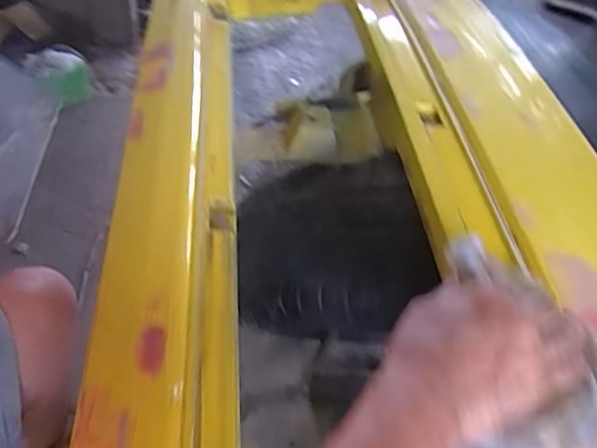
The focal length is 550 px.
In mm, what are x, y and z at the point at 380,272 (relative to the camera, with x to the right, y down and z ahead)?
(84, 50, 568)

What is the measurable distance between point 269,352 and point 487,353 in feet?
2.622

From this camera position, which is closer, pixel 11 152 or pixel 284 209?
pixel 11 152

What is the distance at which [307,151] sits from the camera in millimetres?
620

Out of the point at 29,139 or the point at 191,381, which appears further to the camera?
the point at 29,139

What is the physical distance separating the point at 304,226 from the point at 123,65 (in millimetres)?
1697

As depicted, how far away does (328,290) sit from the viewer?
60.3 centimetres

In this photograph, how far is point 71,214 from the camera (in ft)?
4.524

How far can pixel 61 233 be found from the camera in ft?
4.393

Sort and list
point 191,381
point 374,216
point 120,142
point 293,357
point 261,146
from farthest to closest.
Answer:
point 120,142 > point 293,357 > point 261,146 > point 374,216 > point 191,381

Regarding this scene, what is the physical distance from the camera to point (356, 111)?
64.5 centimetres

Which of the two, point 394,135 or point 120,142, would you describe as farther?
point 120,142

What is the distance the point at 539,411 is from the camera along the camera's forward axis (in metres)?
0.362

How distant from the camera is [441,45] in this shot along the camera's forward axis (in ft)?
2.794

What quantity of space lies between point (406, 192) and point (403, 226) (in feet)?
0.133

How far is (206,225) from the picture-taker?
45.6 cm

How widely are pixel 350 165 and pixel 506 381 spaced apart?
13.68 inches

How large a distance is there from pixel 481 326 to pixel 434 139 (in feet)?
1.029

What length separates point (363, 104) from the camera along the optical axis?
2.062 ft

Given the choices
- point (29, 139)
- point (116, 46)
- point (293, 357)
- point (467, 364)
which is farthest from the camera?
point (116, 46)

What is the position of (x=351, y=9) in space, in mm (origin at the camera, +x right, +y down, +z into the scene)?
(80, -325, 835)

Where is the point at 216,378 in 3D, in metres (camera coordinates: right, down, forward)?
(-0.056, 0.105, 0.369)

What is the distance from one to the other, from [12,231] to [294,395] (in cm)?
79.9
